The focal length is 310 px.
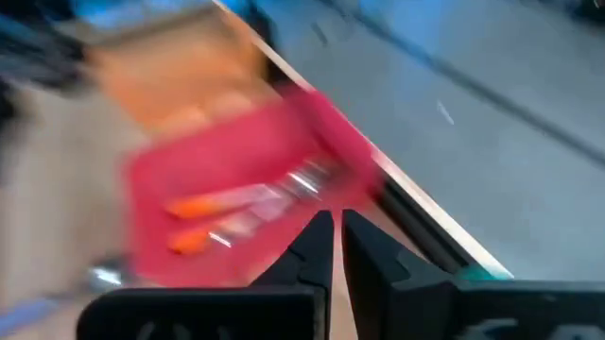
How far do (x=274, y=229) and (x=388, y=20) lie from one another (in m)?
2.27

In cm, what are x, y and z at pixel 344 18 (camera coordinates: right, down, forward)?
(26.3, -109.3, 217.7)

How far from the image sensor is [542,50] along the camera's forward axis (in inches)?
69.44

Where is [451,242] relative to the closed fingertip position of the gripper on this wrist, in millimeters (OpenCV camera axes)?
(101, 37, 126)

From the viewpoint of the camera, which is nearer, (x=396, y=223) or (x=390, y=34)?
(x=396, y=223)

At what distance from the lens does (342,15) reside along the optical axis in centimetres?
220.0

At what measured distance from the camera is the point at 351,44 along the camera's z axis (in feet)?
6.38

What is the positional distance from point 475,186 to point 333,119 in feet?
3.70

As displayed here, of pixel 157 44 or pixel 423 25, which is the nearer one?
pixel 157 44

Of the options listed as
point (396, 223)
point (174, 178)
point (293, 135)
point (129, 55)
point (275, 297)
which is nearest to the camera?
point (275, 297)

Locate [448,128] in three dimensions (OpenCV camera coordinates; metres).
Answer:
(0.651, -0.194, 1.408)

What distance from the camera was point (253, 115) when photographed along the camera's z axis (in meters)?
0.29

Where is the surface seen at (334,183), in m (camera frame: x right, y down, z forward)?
(0.024, 0.012, 0.281)

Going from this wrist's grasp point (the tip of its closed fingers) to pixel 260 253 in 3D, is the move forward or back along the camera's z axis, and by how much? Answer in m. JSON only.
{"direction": "forward", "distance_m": 0.127}

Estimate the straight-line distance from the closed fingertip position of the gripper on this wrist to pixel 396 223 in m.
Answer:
0.17

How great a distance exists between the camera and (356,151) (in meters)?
0.26

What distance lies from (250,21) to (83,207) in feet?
1.14

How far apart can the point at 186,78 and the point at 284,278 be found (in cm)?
35.7

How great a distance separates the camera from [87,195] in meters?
0.32

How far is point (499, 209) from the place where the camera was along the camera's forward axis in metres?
1.13

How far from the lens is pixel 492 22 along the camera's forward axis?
2008mm

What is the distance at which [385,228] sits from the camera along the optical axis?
0.847 feet

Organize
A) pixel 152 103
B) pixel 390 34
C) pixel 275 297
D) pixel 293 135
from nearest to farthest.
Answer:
pixel 275 297
pixel 293 135
pixel 152 103
pixel 390 34

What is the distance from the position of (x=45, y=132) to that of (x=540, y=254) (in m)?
1.31

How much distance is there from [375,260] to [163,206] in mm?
265

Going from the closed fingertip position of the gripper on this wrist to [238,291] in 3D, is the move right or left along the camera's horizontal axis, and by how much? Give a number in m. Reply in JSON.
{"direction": "left", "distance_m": 0.018}

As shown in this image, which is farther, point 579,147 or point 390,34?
point 390,34
